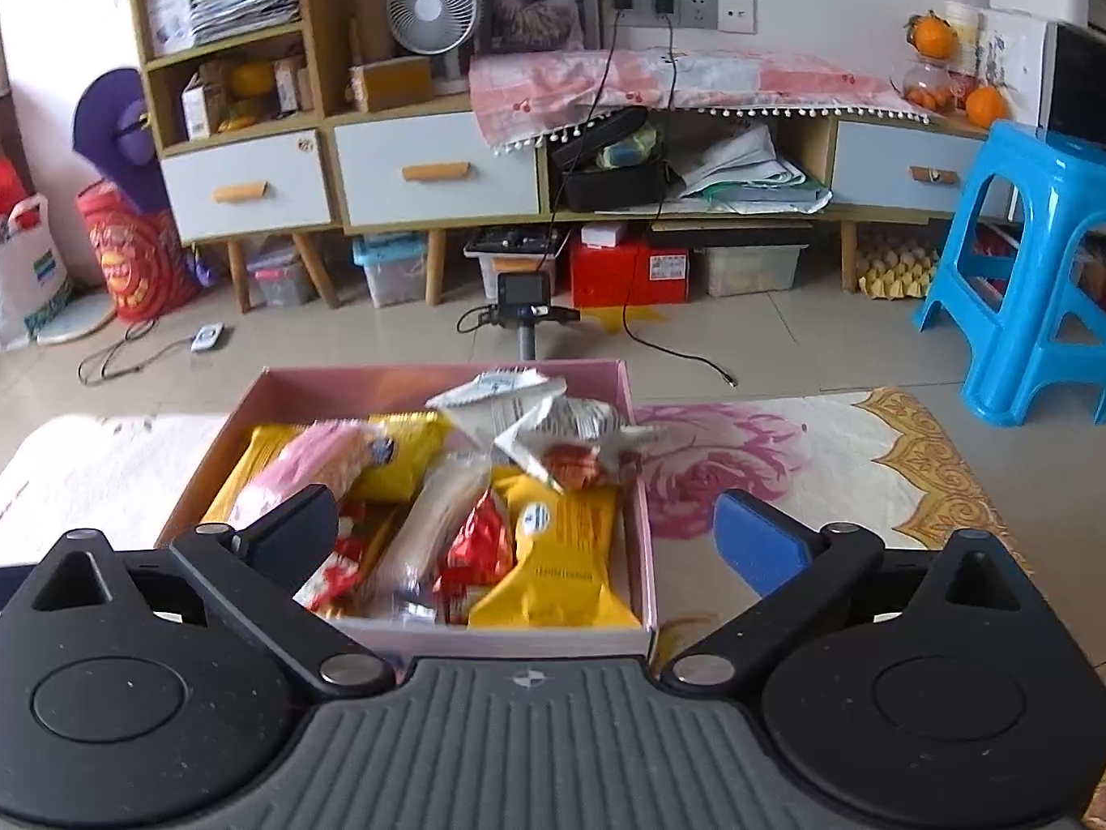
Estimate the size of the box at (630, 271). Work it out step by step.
True size: about 22.9 cm
Edges: (571, 274), (688, 270)
Size in pixels = sqrt((688 - 571)^2 + (274 - 270)^2) = 117 px
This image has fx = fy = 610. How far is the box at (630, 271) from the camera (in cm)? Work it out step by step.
Distance from the camera = focal length * true size / size in pixels = 610 * 22.9 / 117 = 119.4 cm
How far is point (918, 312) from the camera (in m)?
1.058
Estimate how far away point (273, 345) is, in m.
1.139
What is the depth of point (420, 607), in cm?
25.3
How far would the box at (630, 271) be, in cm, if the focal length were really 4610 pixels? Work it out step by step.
Distance from the camera = focal length * true size / size in pixels = 4610 * 22.9 / 117 = 902.3 cm
